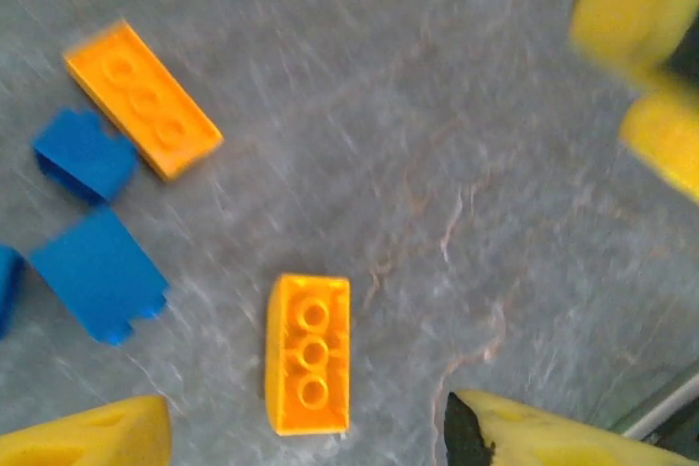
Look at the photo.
(1) In the picture, does the path from the blue brick seen at (x=95, y=266) to the orange lego seen at (x=116, y=69) go down or up?
Solution: up
(2) Estimate the width of the blue brick seen at (x=95, y=266): is it above 0.01 metres? Write 1 for yes and 0 for no.
Solution: 1
(3) Which side of the image should the orange lego seen at (x=116, y=69) move toward to become horizontally centred?
Solution: right
